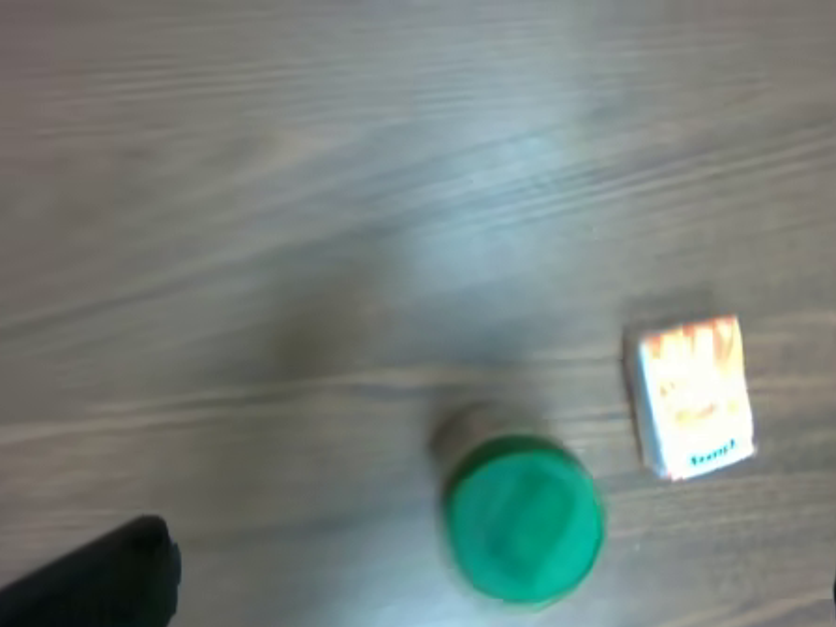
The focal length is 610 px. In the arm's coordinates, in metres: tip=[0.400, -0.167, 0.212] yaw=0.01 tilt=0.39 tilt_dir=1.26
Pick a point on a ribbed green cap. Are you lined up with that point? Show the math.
Ribbed green cap: pixel (524, 521)
Spot straight below the gripper: (418, 366)
Gap right in the image ~ 0.038 m
Gap up in the image ~ -0.050 m
Image right, in the arm's axes = (cos(yaw), sin(yaw)) = (cos(0.01), sin(0.01)) = (1.000, 0.010)
Image up, in the arm's axes = (-sin(yaw), cos(yaw)) = (-0.010, 1.000)
Move = gap right * image right + gap up * image up = 0.038 * (1.000, 0.010) + (-0.050) * (-0.010, 1.000) = (0.038, -0.050) m
Goal = tip + move = (0.400, -0.167) + (0.038, -0.050) = (0.438, -0.217) m
Distance to move = sqrt(0.038**2 + (-0.050)**2) = 0.063 m
Lined up (within 0.02 m)? 0.063 >= 0.02, so no
